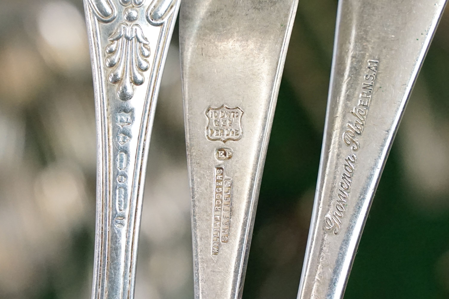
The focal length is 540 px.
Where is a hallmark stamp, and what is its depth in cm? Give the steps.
Pixel: (220, 209)
Endpoints: (217, 254), (223, 166)
Size in the image = sqrt((223 - 217)^2 + (254 - 166)^2) = 88 px
Real size: about 1.2 cm
Depth = focal length * real size / size in the image = 540 * 1.2 / 88 = 7.4 cm
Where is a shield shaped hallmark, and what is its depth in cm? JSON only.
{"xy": [224, 123], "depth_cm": 7.3}
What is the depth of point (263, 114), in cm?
7.3
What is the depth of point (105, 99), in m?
0.068
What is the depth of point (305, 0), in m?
0.076
